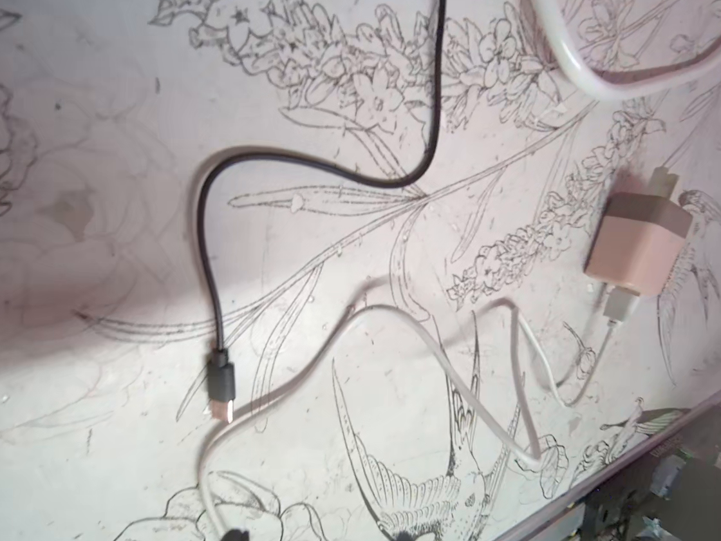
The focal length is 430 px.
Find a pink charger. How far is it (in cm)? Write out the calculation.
Location: (636, 243)
Opposite edges: (620, 287), (666, 170)
Span in the image = √((666 - 620)² + (287 - 170)²) = 126 px
Actual span ≈ 6.2 cm
Distance from the camera = focal length × actual span / span in the image = 430 × 6.2 / 126 = 21.2 cm
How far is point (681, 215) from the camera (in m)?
0.226
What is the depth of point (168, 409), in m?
0.150
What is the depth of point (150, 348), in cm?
14.1
